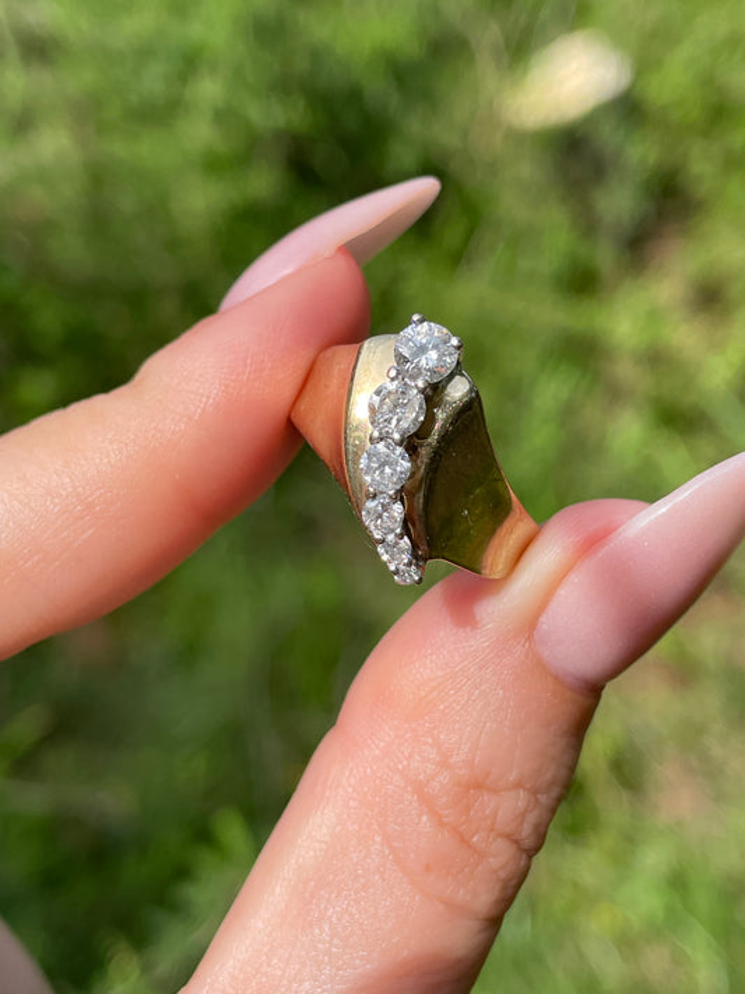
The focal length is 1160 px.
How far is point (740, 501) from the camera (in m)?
0.083
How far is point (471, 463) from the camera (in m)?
0.084
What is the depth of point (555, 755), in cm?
9.3
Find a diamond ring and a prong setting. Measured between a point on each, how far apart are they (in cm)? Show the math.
Diamond ring: at (428, 460), depth ~ 8.3 cm
Prong setting: at (393, 436), depth ~ 8.2 cm
Gap across the image ~ 0.3 cm
Depth gap = 8.3 - 8.2 = 0.1 cm
Straight-line distance = sqrt(gap across the image**2 + depth gap**2) = sqrt(0.3**2 + 0.1**2) = 0.3 cm
